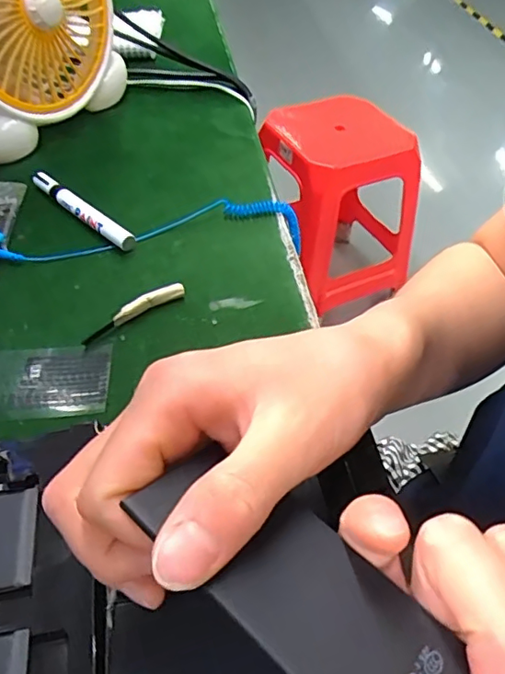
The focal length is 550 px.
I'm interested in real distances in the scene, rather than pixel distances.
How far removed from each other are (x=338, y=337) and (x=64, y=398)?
8.93 inches

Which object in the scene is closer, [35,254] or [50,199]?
[35,254]

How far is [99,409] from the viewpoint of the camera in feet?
1.20

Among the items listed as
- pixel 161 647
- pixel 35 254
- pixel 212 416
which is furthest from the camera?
pixel 35 254

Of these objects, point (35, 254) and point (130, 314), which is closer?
point (130, 314)

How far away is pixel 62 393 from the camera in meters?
0.37

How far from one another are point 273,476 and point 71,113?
0.55 m

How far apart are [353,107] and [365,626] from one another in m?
1.22

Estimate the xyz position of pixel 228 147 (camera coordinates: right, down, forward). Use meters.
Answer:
(-0.026, -0.203, 0.586)

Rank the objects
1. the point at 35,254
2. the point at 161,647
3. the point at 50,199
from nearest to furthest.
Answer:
the point at 161,647 < the point at 35,254 < the point at 50,199

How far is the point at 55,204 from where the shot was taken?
0.51 metres

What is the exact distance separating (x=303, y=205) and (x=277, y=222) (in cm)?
72.7

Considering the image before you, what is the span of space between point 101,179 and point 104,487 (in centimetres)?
44.4

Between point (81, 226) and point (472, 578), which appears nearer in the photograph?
point (472, 578)

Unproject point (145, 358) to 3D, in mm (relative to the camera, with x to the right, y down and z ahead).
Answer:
(-77, 15, 398)

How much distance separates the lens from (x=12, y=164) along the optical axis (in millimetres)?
551

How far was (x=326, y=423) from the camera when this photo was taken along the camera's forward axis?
0.17m

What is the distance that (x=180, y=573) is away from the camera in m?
0.14

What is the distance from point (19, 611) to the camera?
227 millimetres

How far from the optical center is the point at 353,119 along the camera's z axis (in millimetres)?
1202

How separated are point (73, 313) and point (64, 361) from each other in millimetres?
50

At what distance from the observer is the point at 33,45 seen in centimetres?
54.2

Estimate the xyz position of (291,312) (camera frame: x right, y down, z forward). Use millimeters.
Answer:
(30, -19, 425)
